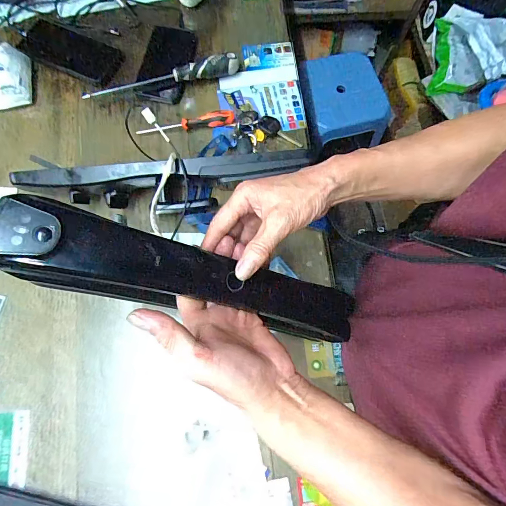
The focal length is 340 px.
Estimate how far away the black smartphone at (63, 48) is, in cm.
59.0
